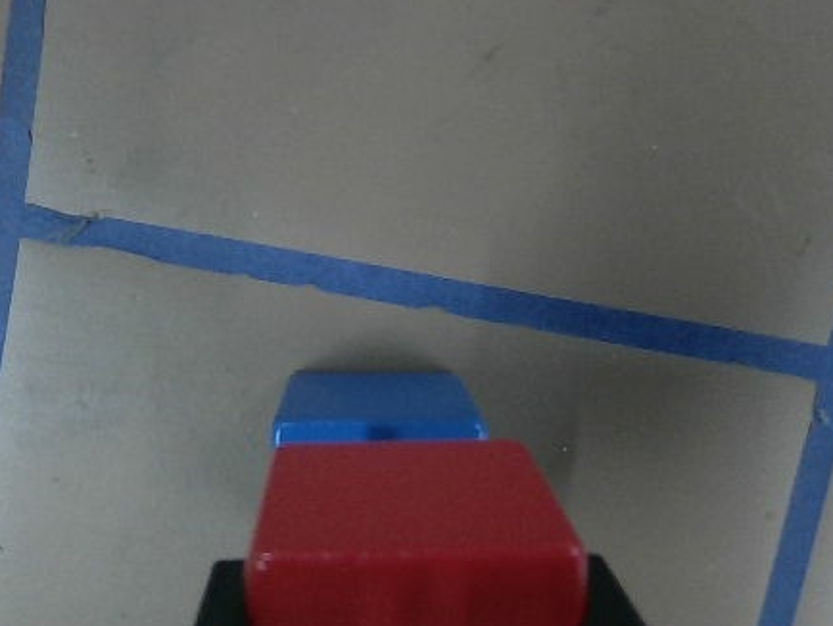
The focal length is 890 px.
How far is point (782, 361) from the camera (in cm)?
25.0
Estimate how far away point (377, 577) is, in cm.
12.9
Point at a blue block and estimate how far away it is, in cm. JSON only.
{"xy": [325, 408], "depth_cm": 21.5}
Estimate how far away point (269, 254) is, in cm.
24.7
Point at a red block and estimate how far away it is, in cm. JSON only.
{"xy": [419, 567], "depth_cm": 13.0}
